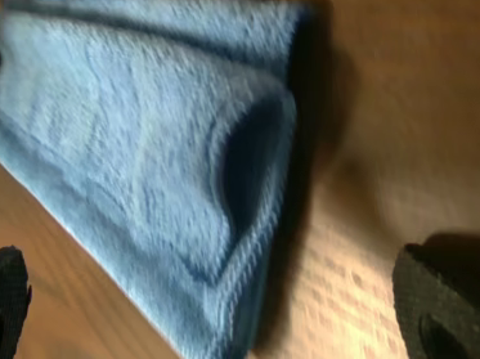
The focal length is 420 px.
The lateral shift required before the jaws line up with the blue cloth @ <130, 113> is 0.029 meters left.
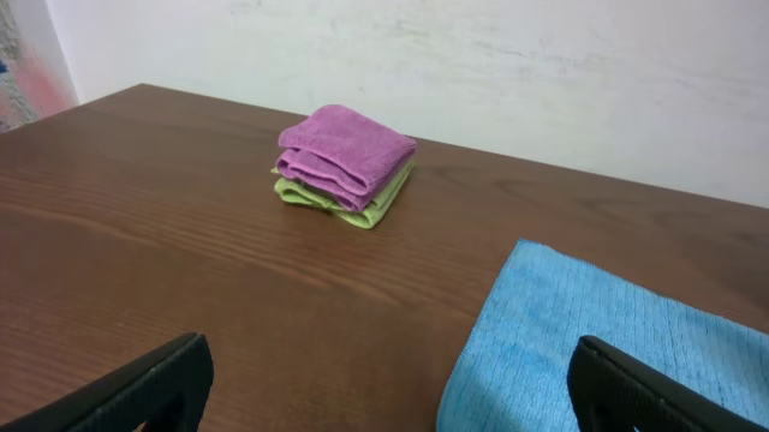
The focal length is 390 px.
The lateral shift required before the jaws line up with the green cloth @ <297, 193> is 0.096 meters left.
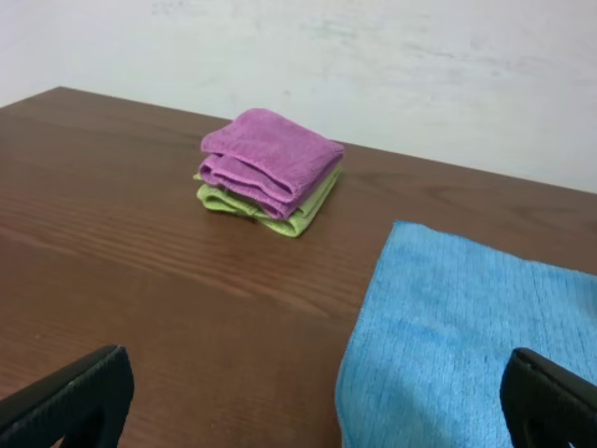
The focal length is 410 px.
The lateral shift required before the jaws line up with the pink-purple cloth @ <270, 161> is 0.042 meters left.
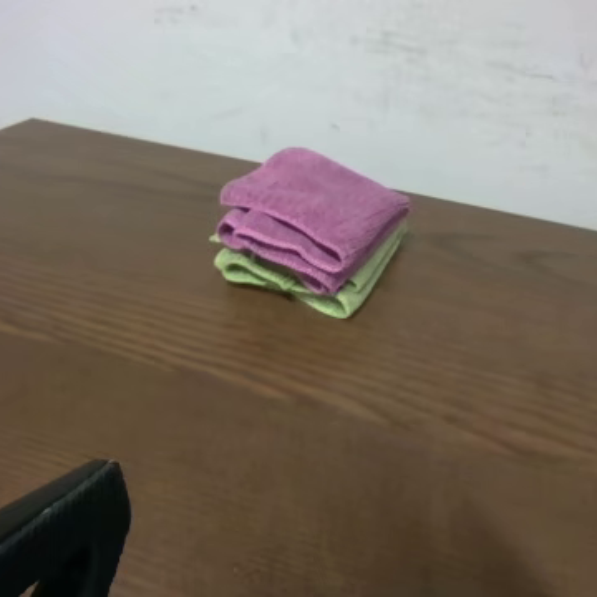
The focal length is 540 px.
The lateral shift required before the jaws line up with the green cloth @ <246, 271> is 0.096 meters left.
